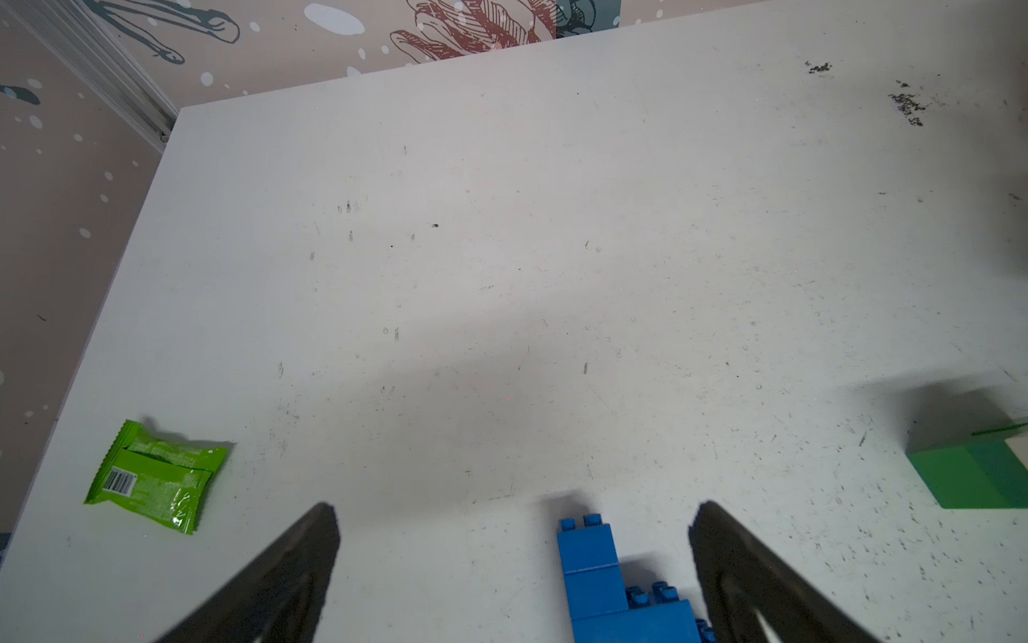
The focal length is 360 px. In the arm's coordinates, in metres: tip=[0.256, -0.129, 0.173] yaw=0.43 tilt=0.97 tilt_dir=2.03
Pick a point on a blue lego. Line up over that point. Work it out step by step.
Blue lego: pixel (615, 612)
Where the gripper would land: (524, 522)
Offset right in the picture ~ 0.047 m
Offset up in the picture ~ -0.040 m
Picture right, in the arm's axes = (cos(yaw), sin(yaw)) = (cos(0.43), sin(0.43)) = (0.909, 0.417)
Picture up, in the arm's axes = (-sin(yaw), cos(yaw)) = (-0.417, 0.909)
Move = offset right * picture right + offset up * picture up = 0.047 * (0.909, 0.417) + (-0.040) * (-0.417, 0.909) = (0.059, -0.017) m
New position = tip + move = (0.256, -0.129) + (0.059, -0.017) = (0.315, -0.146) m
Distance to move = sqrt(0.059**2 + (-0.017)**2) = 0.061 m
Lined up to begin with (within 0.02 m)? 0.061 >= 0.02, so no
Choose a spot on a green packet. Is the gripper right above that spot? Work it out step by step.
Green packet: pixel (155, 474)
Where the gripper would land: (524, 522)
Offset right in the picture ~ -0.261 m
Offset up in the picture ~ 0.029 m
Picture right, in the arm's axes = (cos(yaw), sin(yaw)) = (cos(0.43), sin(0.43)) = (0.909, 0.417)
Picture up, in the arm's axes = (-sin(yaw), cos(yaw)) = (-0.417, 0.909)
Move = offset right * picture right + offset up * picture up = -0.261 * (0.909, 0.417) + 0.029 * (-0.417, 0.909) = (-0.249, -0.082) m
New position = tip + move = (0.256, -0.129) + (-0.249, -0.082) = (0.007, -0.211) m
Distance to move = sqrt((-0.249)**2 + (-0.082)**2) = 0.262 m
Lined up (within 0.02 m)? 0.262 >= 0.02, so no
